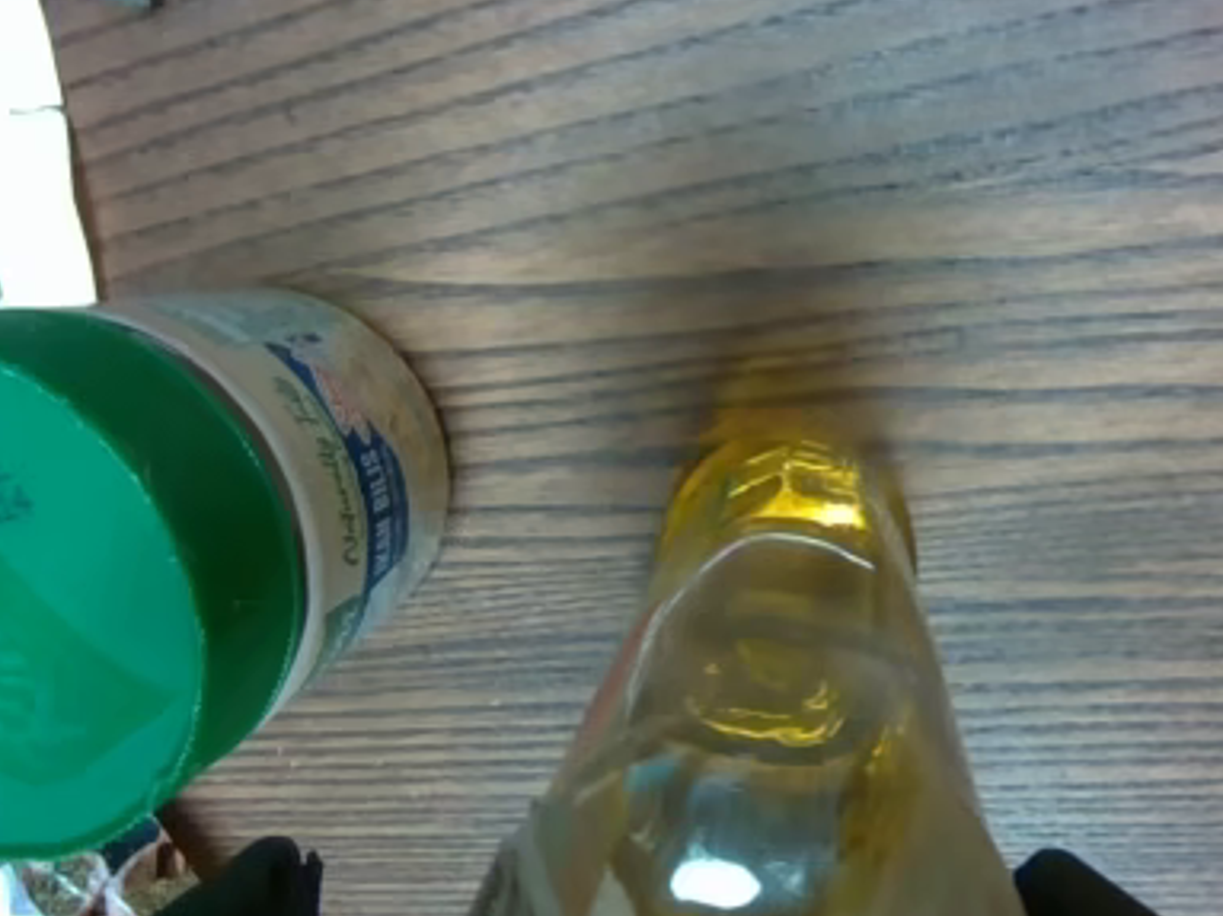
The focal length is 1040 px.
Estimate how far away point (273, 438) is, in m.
0.14
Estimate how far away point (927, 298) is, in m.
0.18
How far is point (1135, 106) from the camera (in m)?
0.17
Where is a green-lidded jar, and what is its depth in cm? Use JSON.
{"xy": [14, 553], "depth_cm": 11.6}
